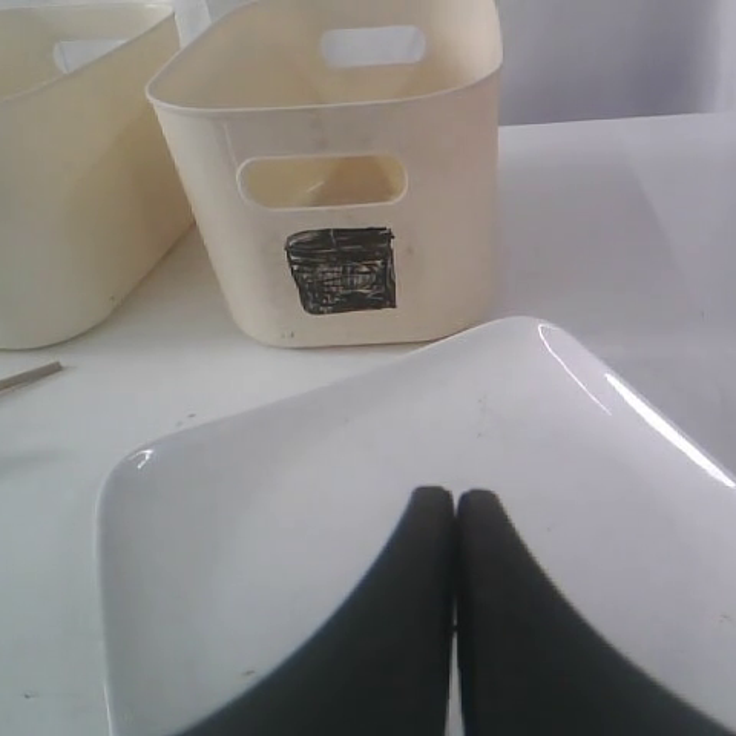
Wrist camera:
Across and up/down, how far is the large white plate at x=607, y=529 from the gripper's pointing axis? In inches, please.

Right: 2.6 in / down: 4.4 in

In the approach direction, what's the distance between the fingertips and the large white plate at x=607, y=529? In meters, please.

Roughly 0.162 m

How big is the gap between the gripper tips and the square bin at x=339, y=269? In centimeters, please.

Roughly 27.2 cm

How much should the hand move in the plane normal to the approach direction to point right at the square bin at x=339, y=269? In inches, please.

Left: 2.1 in / down: 1.1 in

